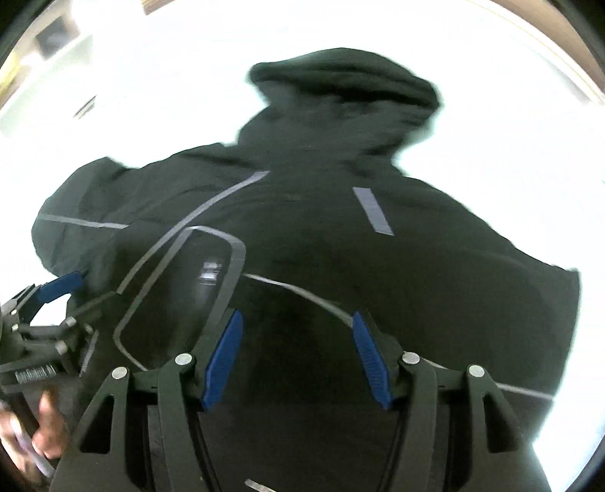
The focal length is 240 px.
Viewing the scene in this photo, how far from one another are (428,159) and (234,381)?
33.0 cm

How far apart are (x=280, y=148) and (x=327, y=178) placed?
7.4 centimetres

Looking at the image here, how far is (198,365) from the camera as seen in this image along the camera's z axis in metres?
0.071

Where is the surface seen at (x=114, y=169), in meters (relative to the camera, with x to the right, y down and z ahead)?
(-0.346, -0.144, 0.318)

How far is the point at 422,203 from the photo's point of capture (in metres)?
0.224

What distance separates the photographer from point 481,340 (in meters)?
0.160

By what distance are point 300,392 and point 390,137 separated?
28.7 centimetres

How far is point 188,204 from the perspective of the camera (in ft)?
0.849

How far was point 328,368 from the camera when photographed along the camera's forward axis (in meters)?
0.171

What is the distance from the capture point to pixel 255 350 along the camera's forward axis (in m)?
0.184

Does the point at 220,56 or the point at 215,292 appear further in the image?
the point at 220,56

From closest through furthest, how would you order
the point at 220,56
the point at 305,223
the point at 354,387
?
the point at 354,387 → the point at 305,223 → the point at 220,56

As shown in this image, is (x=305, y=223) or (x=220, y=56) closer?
(x=305, y=223)

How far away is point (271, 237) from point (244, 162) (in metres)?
0.111

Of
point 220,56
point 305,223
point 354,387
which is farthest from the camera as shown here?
point 220,56

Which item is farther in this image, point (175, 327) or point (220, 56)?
point (220, 56)

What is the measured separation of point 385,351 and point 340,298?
0.116 m

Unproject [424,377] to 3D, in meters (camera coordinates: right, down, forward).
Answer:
(0.041, 0.043, 0.062)

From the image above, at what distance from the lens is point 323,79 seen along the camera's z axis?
0.272 metres

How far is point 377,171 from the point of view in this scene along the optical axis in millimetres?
245

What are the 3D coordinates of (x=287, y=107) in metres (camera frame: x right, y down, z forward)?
(-0.021, -0.198, 0.295)

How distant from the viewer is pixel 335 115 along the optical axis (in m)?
0.281

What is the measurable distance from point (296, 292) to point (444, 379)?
15.0cm
